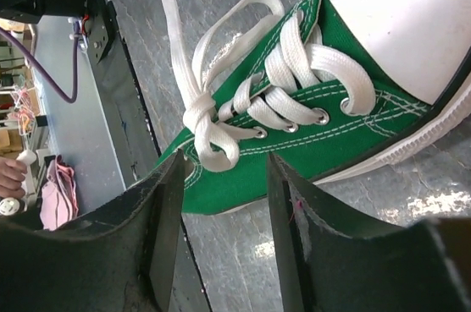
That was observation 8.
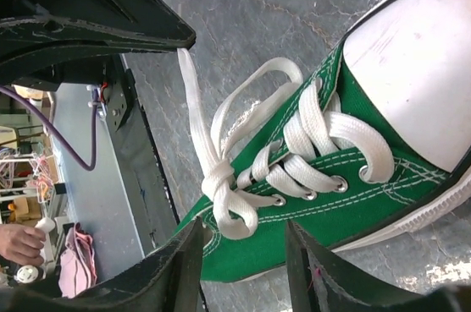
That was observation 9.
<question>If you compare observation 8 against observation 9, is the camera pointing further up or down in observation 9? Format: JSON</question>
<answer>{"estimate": "up"}</answer>
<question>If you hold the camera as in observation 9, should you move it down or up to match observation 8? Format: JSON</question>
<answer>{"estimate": "down"}</answer>
